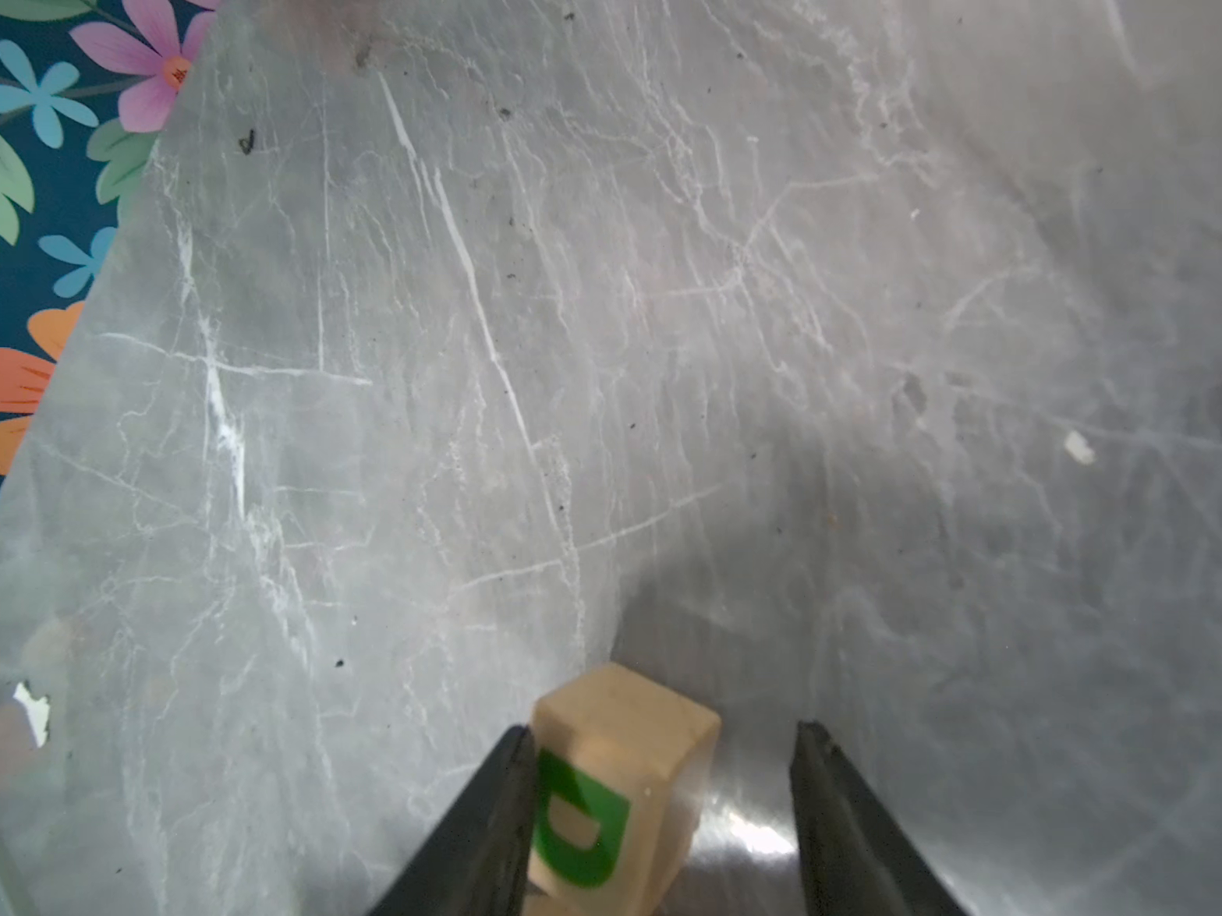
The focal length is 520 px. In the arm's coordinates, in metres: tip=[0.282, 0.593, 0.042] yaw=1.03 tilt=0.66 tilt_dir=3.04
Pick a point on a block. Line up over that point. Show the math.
Block: pixel (625, 738)
Where the gripper would land: (654, 755)
Gap right in the image ~ -0.004 m
Gap up in the image ~ 0.005 m
Image right, in the arm's axes = (cos(yaw), sin(yaw)) = (cos(1.03), sin(1.03)) = (0.515, 0.857)
Image up, in the arm's axes = (-sin(yaw), cos(yaw)) = (-0.857, 0.515)
Move = gap right * image right + gap up * image up = -0.004 * (0.515, 0.857) + 0.005 * (-0.857, 0.515) = (-0.006, -0.001) m
Target = tip + move = (0.282, 0.593) + (-0.006, -0.001) = (0.276, 0.592) m
Length of the move = sqrt((-0.006)**2 + (-0.001)**2) = 0.006 m
Already lined up (within 0.02 m)? 0.006 < 0.02, so yes
